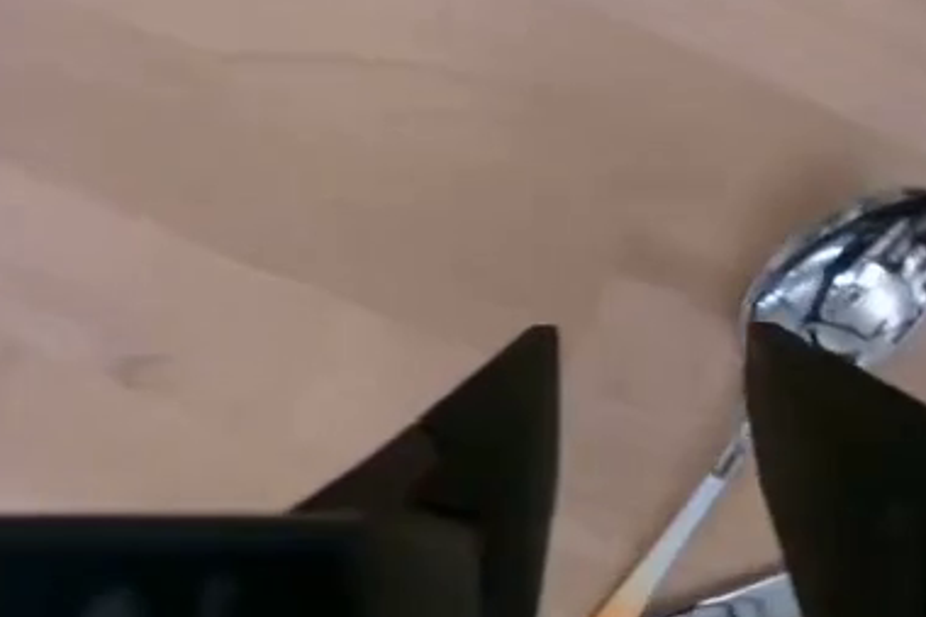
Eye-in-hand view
Tell me whether the spoon at pixel column 858, row 274 is left or right of the end effector.
Answer: right
Still short of the spoon at pixel column 858, row 274 after the jaws advance 0.1m straight ahead?
Answer: no
